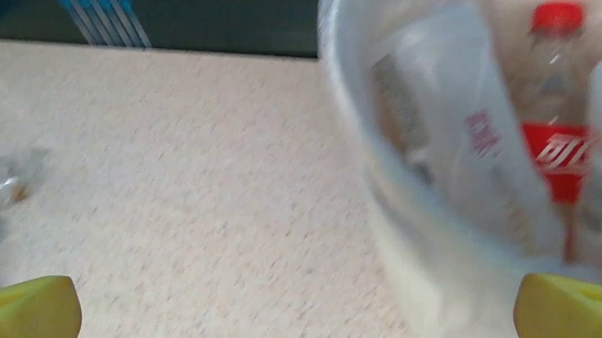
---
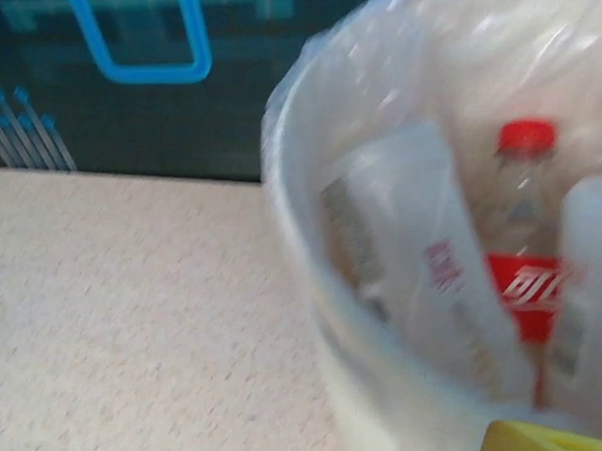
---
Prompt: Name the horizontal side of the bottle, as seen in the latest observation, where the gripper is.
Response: left

